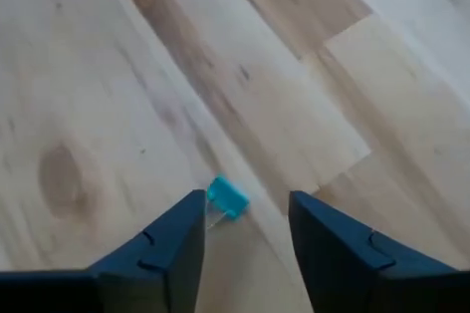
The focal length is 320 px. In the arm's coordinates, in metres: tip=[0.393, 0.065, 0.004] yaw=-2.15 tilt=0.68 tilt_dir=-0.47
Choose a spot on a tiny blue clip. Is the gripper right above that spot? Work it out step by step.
Tiny blue clip: at (227, 197)
Where the gripper would land: (252, 207)
Error right in the picture: about -0.009 m
Error up in the picture: about 0.004 m
Picture right, in the arm's axes = (cos(yaw), sin(yaw)) = (cos(-2.15), sin(-2.15)) = (-0.547, -0.837)
Picture up, in the arm's axes = (-sin(yaw), cos(yaw)) = (0.837, -0.547)
Move = error right * picture right + error up * picture up = -0.009 * (-0.547, -0.837) + 0.004 * (0.837, -0.547) = (0.008, 0.005) m
New position = tip + move = (0.393, 0.065) + (0.008, 0.005) = (0.401, 0.070) m
Distance to move = sqrt(0.008^2 + 0.005^2) = 0.009 m
Lined up (within 0.02 m)? 0.009 < 0.02, so yes
